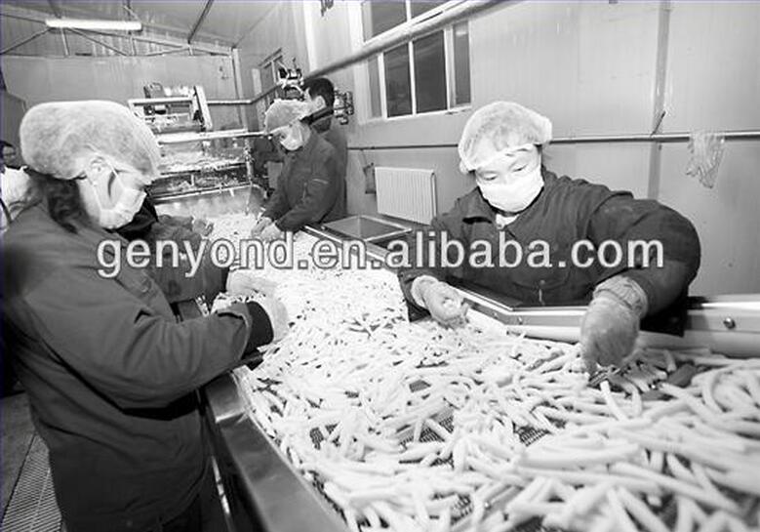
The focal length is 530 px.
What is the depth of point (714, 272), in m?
1.75
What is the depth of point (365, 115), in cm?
344.1
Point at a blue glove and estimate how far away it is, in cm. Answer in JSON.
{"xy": [612, 322], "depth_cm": 102.9}
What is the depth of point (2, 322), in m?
0.97
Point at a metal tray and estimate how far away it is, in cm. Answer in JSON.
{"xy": [367, 228], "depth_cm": 299.3}
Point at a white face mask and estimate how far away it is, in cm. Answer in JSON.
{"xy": [513, 191], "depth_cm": 145.3}
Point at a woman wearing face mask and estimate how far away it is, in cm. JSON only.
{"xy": [560, 227], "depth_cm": 146.4}
